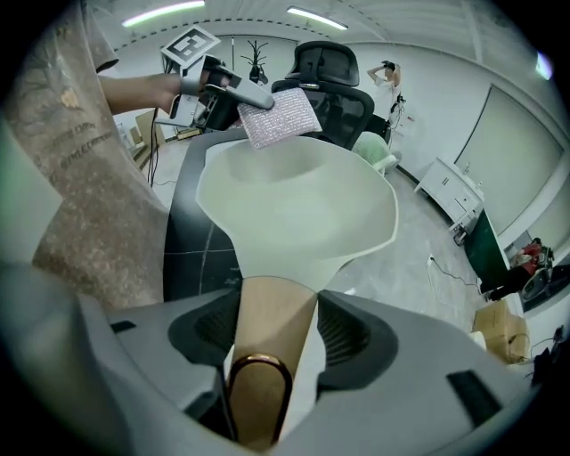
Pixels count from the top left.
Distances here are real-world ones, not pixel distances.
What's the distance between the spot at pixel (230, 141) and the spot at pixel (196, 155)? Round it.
about 17 centimeters
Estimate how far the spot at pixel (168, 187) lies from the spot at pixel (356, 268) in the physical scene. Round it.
about 244 centimeters
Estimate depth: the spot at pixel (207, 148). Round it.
about 46 centimeters
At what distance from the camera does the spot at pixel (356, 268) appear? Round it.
about 100 centimeters
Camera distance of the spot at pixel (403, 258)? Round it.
about 105 centimeters
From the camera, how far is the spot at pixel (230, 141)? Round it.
about 52 centimeters
